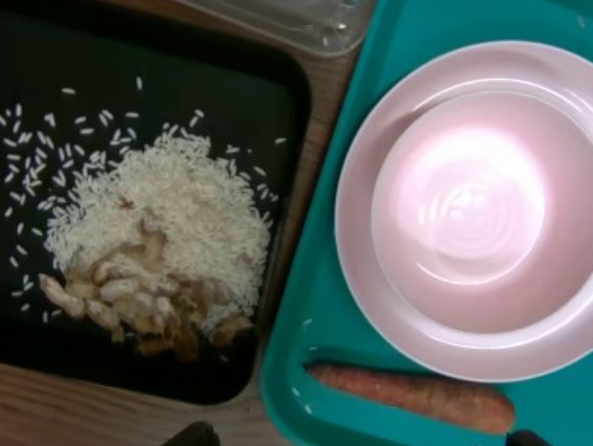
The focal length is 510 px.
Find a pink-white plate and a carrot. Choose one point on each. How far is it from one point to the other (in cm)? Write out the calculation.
Pink-white plate: pixel (516, 283), depth ≈ 29.5 cm
Carrot: pixel (465, 404), depth ≈ 29.2 cm
Difference across the image ≈ 7.6 cm
Depth difference = 29.5 − 29.2 = 0.3 cm
Total distance = √(difference across the image² + depth difference²) = √(7.6² + 0.3²) = 7.6 cm
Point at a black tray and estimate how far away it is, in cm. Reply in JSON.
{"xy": [54, 41], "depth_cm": 27.1}
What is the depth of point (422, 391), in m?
0.29
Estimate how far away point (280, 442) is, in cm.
31.8
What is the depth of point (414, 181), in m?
0.28
